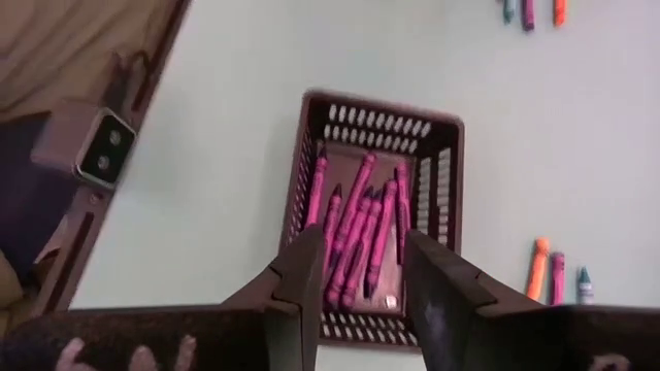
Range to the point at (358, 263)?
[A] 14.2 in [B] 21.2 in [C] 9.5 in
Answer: [C] 9.5 in
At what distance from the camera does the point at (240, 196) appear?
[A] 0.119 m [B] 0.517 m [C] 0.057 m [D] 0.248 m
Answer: [D] 0.248 m
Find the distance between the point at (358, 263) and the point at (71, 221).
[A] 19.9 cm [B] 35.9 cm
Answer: [A] 19.9 cm
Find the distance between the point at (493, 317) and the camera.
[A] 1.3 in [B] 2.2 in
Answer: [B] 2.2 in
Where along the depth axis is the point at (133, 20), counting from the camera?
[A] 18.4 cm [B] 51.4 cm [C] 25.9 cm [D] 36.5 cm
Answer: [C] 25.9 cm
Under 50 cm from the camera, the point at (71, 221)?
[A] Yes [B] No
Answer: [A] Yes
